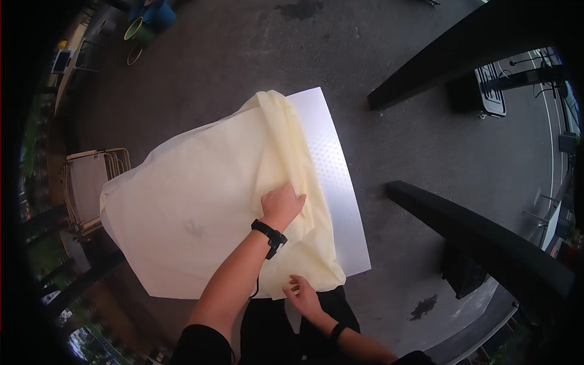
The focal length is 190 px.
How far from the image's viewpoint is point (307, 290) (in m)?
0.45

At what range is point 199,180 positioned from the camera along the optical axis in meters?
0.51

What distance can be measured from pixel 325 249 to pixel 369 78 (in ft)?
3.31

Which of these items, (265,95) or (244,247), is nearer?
(244,247)

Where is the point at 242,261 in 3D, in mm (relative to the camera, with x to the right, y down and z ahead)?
(-114, 139, 315)

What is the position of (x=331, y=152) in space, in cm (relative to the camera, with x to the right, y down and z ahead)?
(7.7, -9.3, 50.2)

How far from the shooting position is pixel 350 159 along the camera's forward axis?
3.404 ft

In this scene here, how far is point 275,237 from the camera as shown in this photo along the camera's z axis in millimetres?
374

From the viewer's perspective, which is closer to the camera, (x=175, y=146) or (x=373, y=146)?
(x=175, y=146)

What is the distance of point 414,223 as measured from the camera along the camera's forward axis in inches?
44.93

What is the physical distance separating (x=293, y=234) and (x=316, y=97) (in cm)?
38.6

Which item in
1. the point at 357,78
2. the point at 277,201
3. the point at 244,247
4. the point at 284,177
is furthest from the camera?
the point at 357,78

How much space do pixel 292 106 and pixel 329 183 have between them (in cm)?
23.2

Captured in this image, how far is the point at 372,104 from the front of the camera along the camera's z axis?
978 mm

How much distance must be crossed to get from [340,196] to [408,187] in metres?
0.60

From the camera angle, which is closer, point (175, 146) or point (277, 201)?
point (277, 201)

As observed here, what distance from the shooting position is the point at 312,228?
1.711ft

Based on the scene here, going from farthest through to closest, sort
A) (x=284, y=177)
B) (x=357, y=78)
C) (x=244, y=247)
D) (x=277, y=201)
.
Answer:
1. (x=357, y=78)
2. (x=284, y=177)
3. (x=277, y=201)
4. (x=244, y=247)

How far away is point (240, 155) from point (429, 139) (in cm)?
118.7

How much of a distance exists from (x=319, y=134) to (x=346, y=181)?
5.88 inches

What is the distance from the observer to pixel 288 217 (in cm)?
40.8

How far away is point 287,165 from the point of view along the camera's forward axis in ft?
1.59

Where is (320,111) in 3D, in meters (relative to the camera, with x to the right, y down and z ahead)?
(0.045, -0.204, 0.476)
